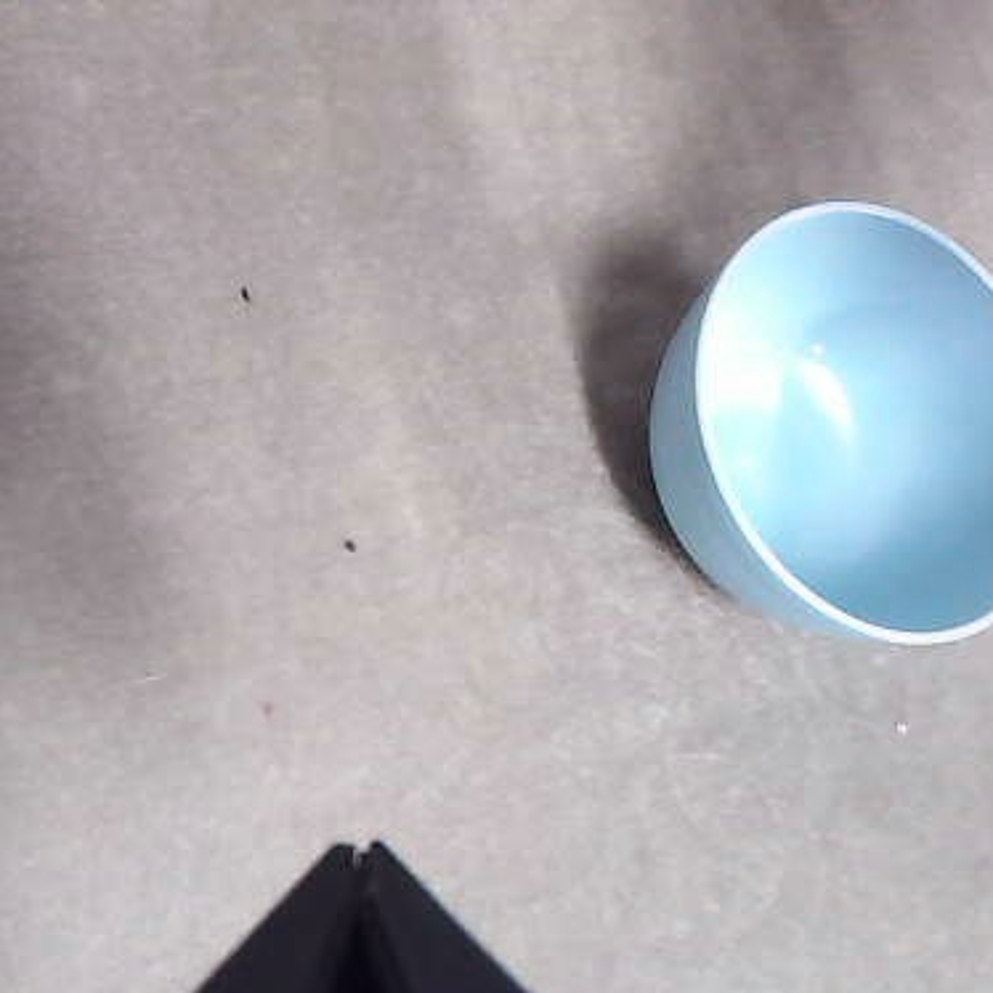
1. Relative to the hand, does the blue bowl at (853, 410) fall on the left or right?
right
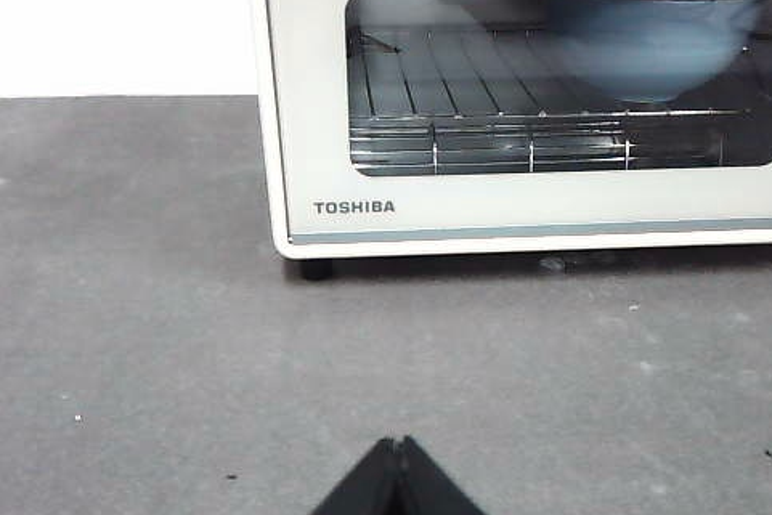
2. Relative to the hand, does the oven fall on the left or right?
right
